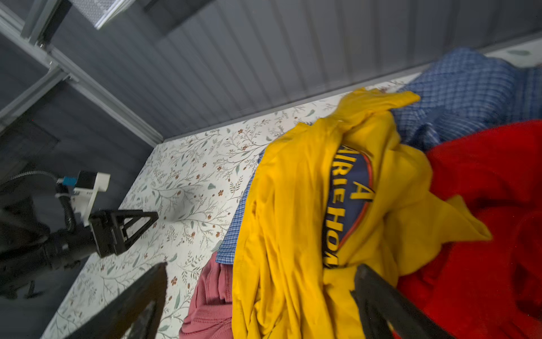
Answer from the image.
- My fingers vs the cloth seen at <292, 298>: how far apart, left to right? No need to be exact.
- Best guess: 3 cm right.
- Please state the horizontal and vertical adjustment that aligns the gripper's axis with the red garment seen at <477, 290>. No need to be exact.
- To center the red garment seen at <477, 290> on the tool axis, the gripper moves 16 cm right and 6 cm down.
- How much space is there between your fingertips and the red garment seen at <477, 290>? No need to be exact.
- Close to 17 cm.
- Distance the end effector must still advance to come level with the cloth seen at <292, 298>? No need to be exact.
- Approximately 6 cm.
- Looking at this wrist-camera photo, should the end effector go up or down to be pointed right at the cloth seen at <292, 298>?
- Shift down, then it points at the cloth seen at <292, 298>.
